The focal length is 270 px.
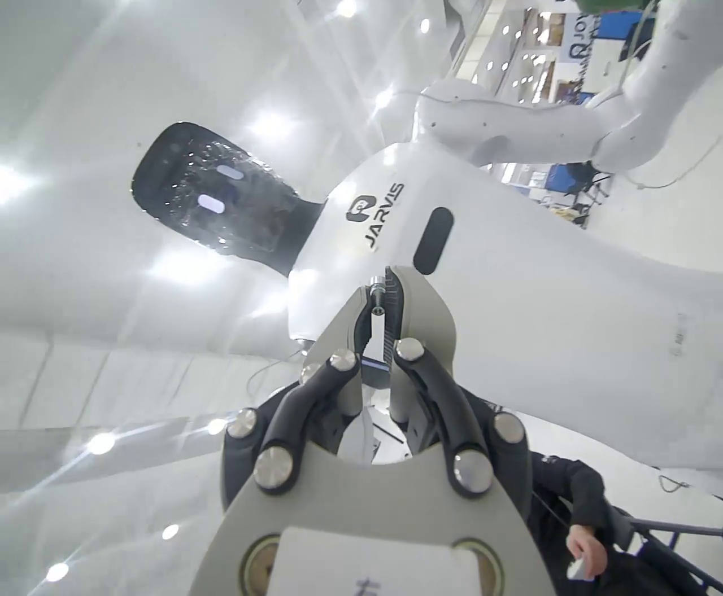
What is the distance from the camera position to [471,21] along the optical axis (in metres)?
4.047

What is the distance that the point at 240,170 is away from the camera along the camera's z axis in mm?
361

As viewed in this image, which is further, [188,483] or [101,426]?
[188,483]

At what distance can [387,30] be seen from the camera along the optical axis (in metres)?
3.406

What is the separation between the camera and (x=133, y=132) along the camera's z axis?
8.030 ft

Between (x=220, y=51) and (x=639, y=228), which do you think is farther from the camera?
(x=220, y=51)

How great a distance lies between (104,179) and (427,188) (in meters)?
3.644

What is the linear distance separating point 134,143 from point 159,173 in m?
3.283

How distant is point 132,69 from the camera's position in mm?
2218

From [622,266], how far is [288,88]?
3957 mm

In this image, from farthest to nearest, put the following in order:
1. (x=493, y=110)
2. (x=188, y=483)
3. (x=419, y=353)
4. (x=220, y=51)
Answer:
(x=188, y=483) > (x=220, y=51) > (x=493, y=110) > (x=419, y=353)

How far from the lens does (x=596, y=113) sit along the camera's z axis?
1.257 feet

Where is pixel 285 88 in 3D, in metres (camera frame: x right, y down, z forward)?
(-1.084, -2.341, 3.151)

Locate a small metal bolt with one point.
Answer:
(378, 293)

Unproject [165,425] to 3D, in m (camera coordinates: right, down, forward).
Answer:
(-3.146, 2.141, 3.736)

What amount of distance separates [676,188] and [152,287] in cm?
521.4

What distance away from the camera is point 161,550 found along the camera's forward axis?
340.5 centimetres

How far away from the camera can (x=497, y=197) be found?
26.9 cm
